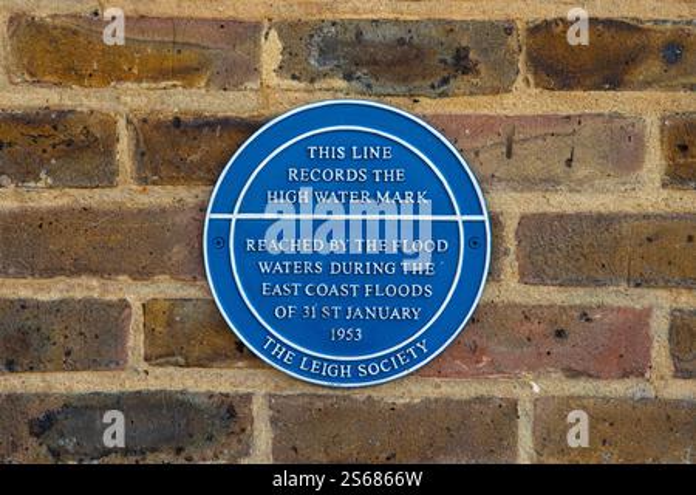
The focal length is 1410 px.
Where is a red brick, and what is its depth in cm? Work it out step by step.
Position in the image: (139, 51)
Edge pixels: (10, 48), (257, 54)
Size in the image = sqrt((257 - 10)**2 + (54 - 48)**2) = 247 px
Real size ~ 21.4 cm
Depth = focal length * real size / size in the image = 1410 * 21.4 / 247 = 122.2 cm
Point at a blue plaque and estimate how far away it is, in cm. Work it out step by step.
Position in the image: (347, 243)
Edge pixels: (300, 107), (393, 376)
Size in the image = sqrt((393 - 300)**2 + (376 - 107)**2) = 285 px
Real size ~ 24.6 cm
Depth = focal length * real size / size in the image = 1410 * 24.6 / 285 = 121.7 cm
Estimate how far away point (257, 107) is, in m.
1.22
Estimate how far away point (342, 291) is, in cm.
122.6
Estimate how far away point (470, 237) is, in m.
1.21
